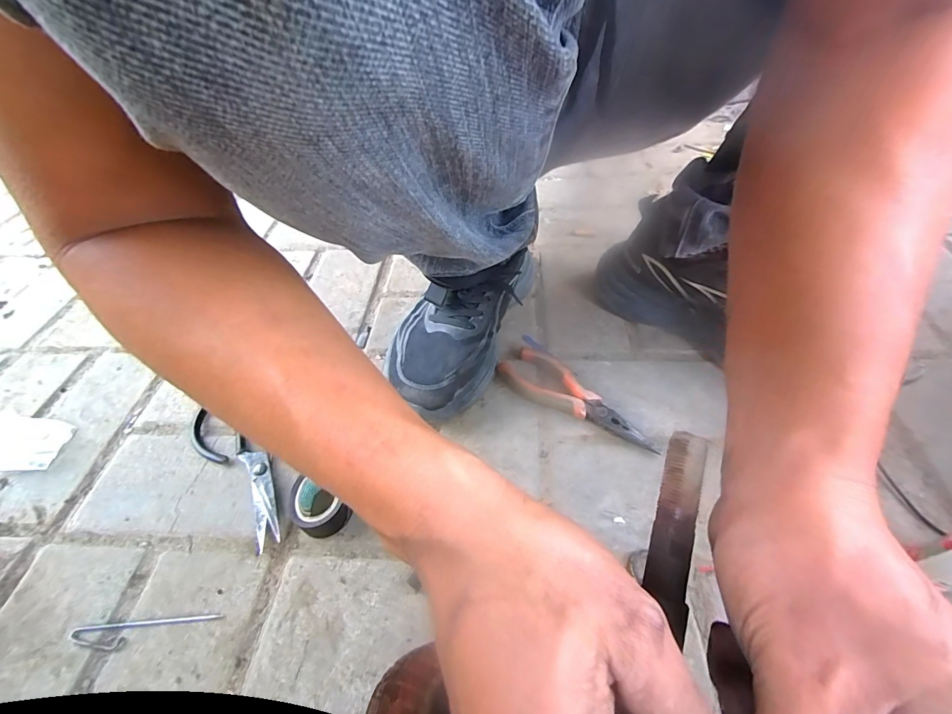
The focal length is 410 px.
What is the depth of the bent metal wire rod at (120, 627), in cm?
28.0
